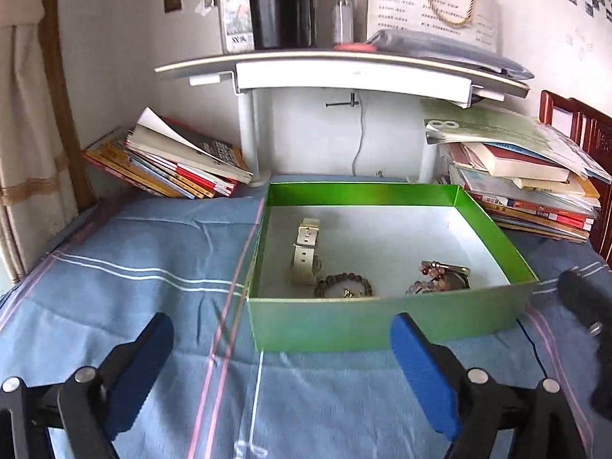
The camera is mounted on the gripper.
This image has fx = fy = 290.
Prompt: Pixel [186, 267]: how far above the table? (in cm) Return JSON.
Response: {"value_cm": 0.0}

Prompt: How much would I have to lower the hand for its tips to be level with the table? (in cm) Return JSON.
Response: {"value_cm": 13.2}

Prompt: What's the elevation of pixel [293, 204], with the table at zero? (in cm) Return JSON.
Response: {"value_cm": 4.0}

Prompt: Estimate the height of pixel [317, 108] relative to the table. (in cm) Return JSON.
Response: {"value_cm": 12.3}

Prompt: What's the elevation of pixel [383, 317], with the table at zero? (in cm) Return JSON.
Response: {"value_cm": 5.0}

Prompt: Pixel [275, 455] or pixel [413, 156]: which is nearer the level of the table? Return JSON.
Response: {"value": "pixel [275, 455]"}

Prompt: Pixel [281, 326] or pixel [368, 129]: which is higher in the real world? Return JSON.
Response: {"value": "pixel [368, 129]"}

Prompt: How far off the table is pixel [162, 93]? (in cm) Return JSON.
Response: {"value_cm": 18.1}

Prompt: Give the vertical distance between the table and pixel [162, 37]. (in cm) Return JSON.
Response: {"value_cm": 31.0}

